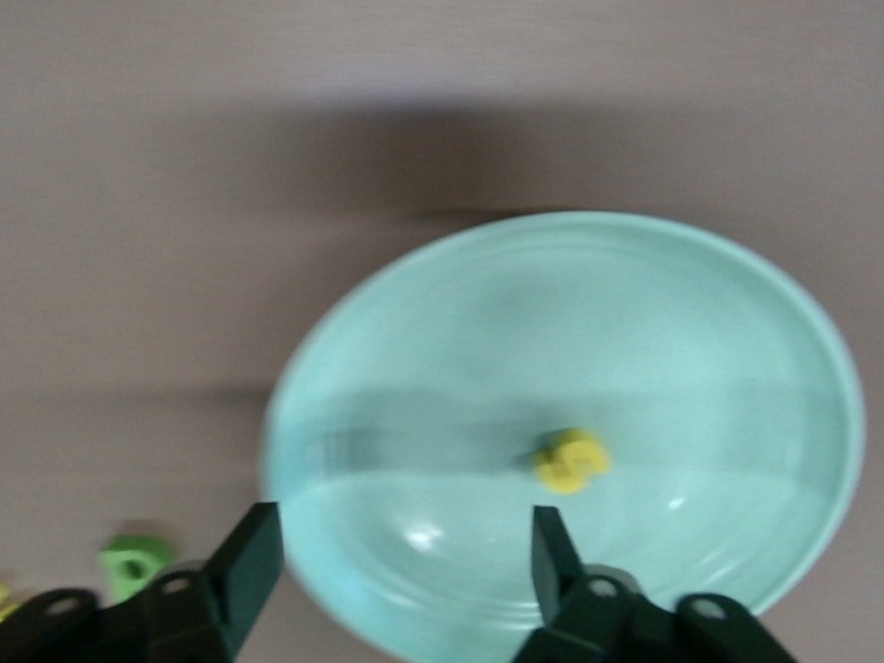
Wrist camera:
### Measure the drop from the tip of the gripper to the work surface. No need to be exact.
I'd estimate 0.05 meters.

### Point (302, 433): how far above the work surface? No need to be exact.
It's 0.02 meters up.

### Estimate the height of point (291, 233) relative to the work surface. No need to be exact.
Its height is 0.00 meters.

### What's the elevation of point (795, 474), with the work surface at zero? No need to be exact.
It's 0.02 meters up.

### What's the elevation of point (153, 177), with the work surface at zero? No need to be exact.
Its height is 0.00 meters.

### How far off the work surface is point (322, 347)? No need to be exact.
Its height is 0.02 meters.

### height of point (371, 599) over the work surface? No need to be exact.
Its height is 0.02 meters.

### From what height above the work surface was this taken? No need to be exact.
The camera is at 0.17 meters.

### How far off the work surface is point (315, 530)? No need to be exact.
It's 0.02 meters up.

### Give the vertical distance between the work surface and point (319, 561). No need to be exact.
Its height is 0.02 meters.

